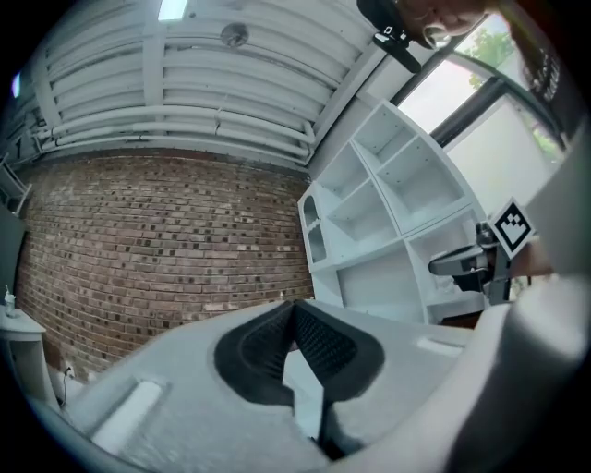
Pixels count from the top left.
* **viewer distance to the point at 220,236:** 95 cm
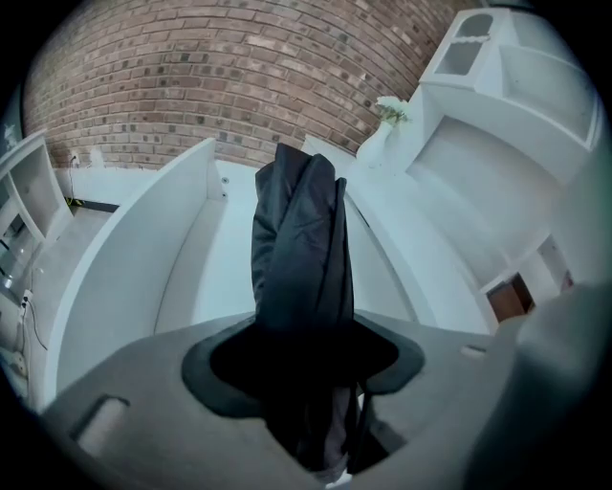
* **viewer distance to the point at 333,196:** 10 cm
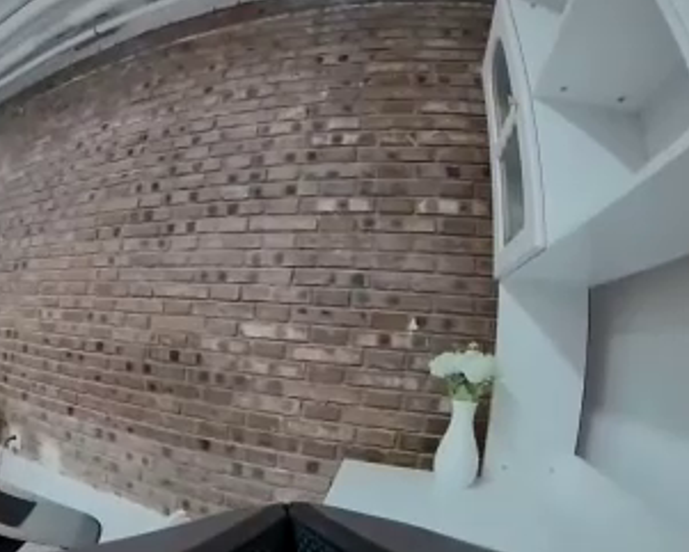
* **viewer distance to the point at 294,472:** 94 cm
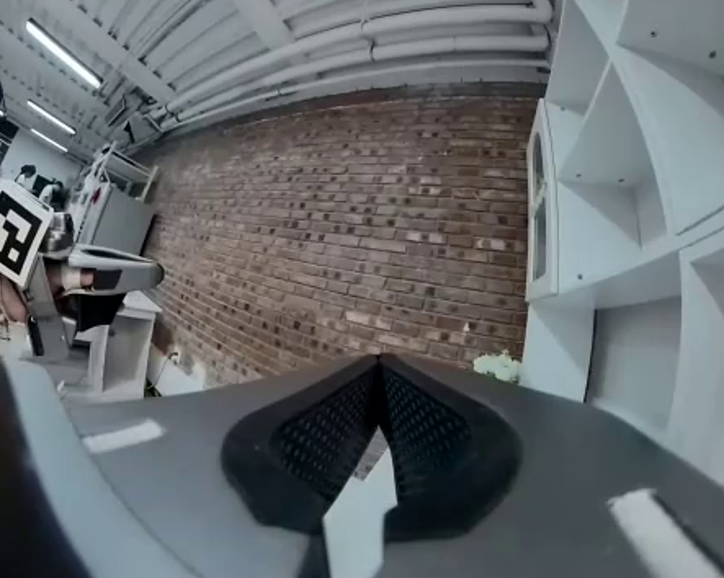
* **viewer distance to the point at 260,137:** 160 cm
